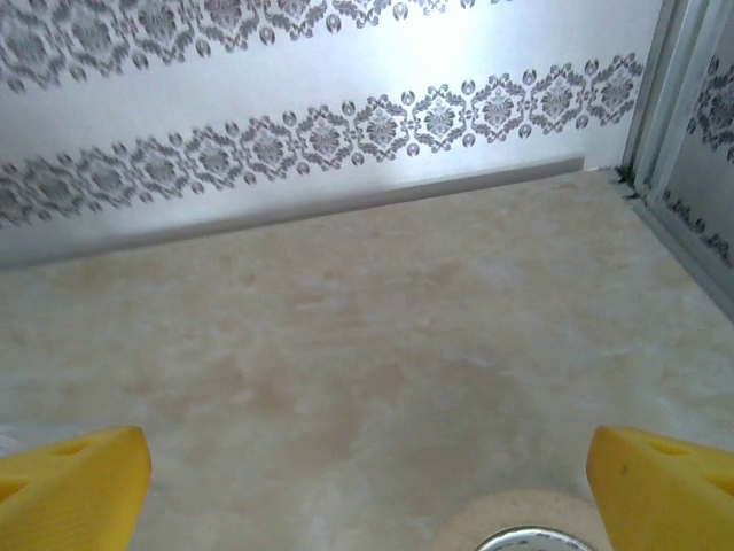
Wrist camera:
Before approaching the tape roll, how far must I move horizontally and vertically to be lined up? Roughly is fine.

Right by 0.07 metres, down by 0.13 metres.

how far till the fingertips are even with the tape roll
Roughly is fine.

0.08 metres.

